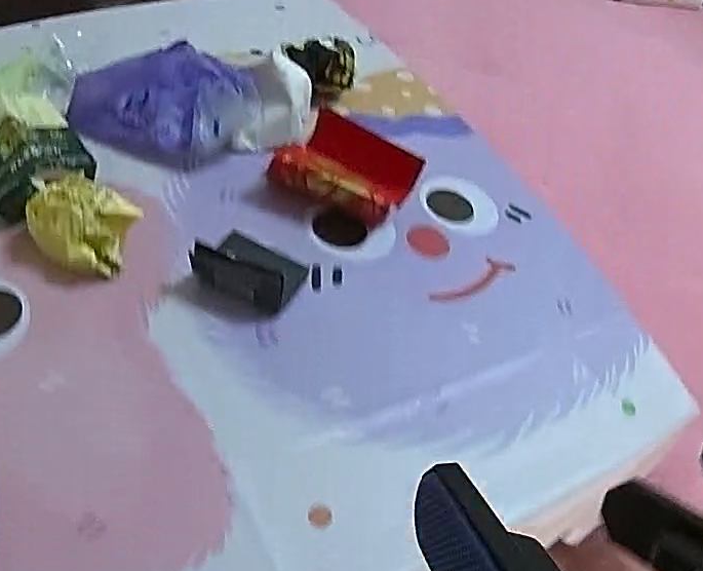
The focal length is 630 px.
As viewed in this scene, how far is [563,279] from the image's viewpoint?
48.5 cm

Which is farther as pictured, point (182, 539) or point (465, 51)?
point (465, 51)

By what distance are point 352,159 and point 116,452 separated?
0.935 ft

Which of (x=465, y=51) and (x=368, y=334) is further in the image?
(x=465, y=51)

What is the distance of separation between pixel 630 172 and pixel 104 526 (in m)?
0.89

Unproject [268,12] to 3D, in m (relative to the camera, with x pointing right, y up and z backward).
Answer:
(-0.089, 0.335, -0.717)

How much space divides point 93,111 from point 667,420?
1.692ft

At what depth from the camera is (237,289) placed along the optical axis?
40.7 cm

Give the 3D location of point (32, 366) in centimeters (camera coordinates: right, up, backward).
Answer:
(-19.4, -5.0, -34.7)

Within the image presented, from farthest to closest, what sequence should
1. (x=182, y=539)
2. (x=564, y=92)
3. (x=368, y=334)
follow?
(x=564, y=92), (x=368, y=334), (x=182, y=539)

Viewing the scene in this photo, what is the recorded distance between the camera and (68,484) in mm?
304

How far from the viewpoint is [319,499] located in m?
0.33

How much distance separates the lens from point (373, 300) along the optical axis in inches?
17.10

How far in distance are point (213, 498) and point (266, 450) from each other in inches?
1.65

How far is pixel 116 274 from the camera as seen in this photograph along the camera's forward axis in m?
0.41

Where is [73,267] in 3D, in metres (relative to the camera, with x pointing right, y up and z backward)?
(-0.191, 0.013, -0.402)

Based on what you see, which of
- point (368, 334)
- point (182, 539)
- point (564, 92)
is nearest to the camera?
point (182, 539)

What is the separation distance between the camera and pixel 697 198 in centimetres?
91.4

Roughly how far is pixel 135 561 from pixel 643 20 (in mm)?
1827

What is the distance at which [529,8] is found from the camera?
1.33 m

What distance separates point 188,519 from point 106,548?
0.154ft

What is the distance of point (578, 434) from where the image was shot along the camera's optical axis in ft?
1.29
